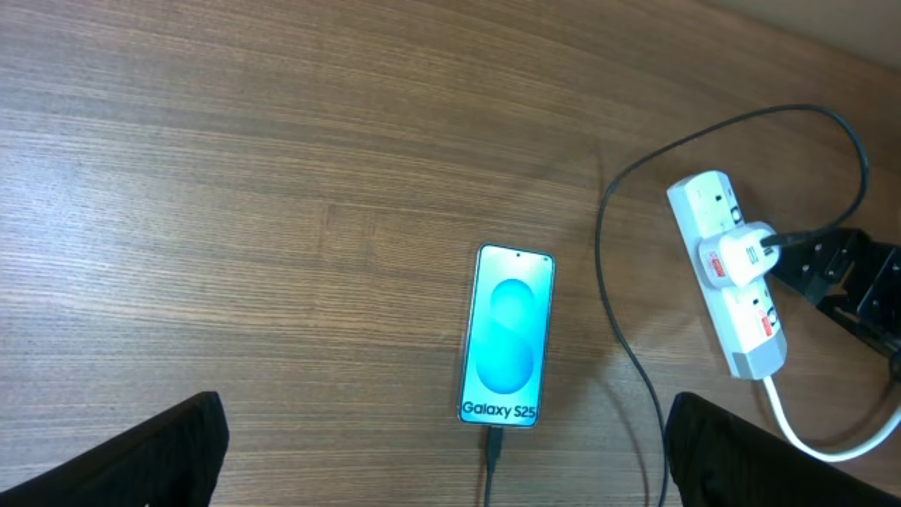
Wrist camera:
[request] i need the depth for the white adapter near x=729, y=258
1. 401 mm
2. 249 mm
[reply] 1
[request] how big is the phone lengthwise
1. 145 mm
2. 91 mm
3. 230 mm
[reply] 1
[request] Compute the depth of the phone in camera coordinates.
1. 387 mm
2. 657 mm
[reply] 1
